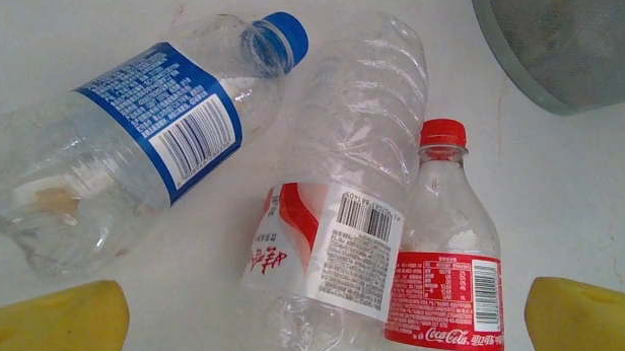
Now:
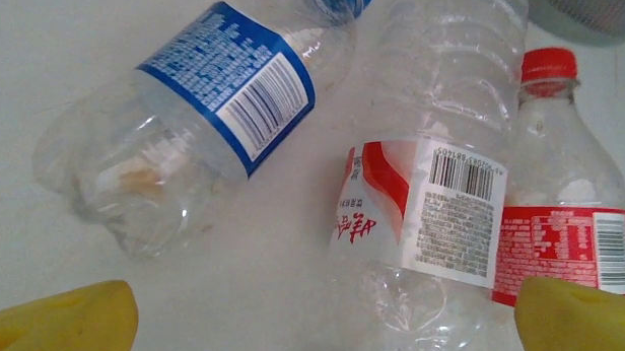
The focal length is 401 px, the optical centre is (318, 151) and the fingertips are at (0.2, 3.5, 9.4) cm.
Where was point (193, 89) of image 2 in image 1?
[129, 116]
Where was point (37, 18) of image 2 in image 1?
out of view
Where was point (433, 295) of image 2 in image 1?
[333, 325]
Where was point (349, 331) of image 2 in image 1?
out of view
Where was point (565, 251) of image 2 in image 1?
[449, 292]
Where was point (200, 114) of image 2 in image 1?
[133, 139]
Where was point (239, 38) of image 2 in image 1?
[179, 76]
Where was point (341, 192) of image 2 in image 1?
[257, 227]
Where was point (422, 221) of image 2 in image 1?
[328, 256]
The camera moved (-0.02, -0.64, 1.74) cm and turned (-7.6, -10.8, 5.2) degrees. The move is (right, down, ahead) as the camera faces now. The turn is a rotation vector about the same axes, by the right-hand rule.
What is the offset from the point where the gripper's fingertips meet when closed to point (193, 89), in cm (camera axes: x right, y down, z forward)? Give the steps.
Match in image 1: (129, 116)
Lens distortion: small
Without the rotation = (129, 116) rotated by (7.6, 10.8, -5.2) degrees = (208, 79)
Disparity in x = 208 - 193 = 15 px
Pixels from centre = 208 - 318 = -110 px
Depth = (focal length * move right - pixels from centre * move ahead) / disparity = (401 * (-0.02) - (-110) * 1.74) / 15 = (-8.02 - (-191.4)) / 15 = 183.38 / 15 = 12.2 cm
Right of the camera = (x - centre x) * depth / focal length = (193 - 318) * 12.2 / 401 = -3.8 cm
Down from the camera = (y - centre y) * depth / focal length = (89 - 151) * 12.2 / 401 = -1.9 cm
From the fingertips = (right, down, depth) - fingertips = (-3.8, -1.9, 12.2) - (0.2, 3.5, 9.4) = (-4.0, -5.4, 2.8) cm
Is that point where the fingertips would close? no
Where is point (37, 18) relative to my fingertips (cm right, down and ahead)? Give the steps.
Match in image 1: out of view, so can't triangulate
Estimated depth ≈ 16.8 cm
Right of the camera ≈ -12.0 cm
Down from the camera ≈ -5.7 cm
From the fingertips = (right, down, depth) - fingertips = (-12.0, -5.7, 16.8) - (0.2, 3.5, 9.4) = (-12.2, -9.2, 7.4) cm
Is that point where the fingertips would close? no
